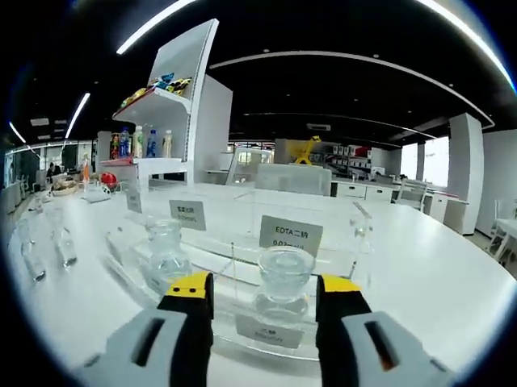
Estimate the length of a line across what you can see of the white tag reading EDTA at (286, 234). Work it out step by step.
True size ≈ 4.9 cm
Edge pixels: (260, 230), (320, 241)
Apparent size = √((320 − 260)² + (241 − 230)²) = 61 px
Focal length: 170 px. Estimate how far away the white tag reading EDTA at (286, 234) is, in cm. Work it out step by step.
Distance = focal length × true size / apparent size = 170 × 4.9 / 61 = 13.7 cm
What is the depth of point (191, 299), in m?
0.067
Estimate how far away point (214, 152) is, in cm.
309.0
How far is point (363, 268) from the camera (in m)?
0.235
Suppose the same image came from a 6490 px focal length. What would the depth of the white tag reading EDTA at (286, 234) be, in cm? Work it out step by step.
Distance = focal length × true size / apparent size = 6490 × 4.9 / 61 = 521.3 cm
